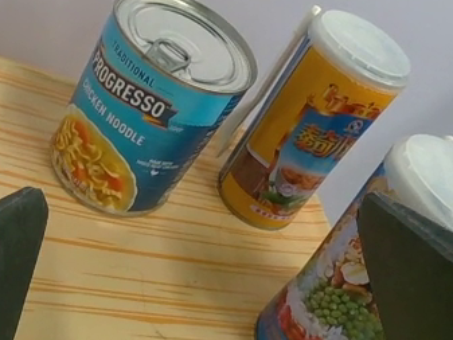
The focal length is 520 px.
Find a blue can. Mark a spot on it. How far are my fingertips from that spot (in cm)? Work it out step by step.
Where the fingertips would meet: pixel (196, 204), depth: about 14.9 cm
Blue can: pixel (171, 69), depth: about 25.4 cm
Ahead = object depth - fingertip depth = 25.4 - 14.9 = 10.5 cm
Right of the fingertips: about -1.5 cm
Down from the fingertips: about -5.2 cm
Distance = sqrt(ahead^2 + right^2 + down^2) = sqrt(10.5^2 + (-1.5)^2 + (-5.2)^2) = 11.8 cm
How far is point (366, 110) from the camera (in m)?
0.30
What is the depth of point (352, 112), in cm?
29.9
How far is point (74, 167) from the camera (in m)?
0.30
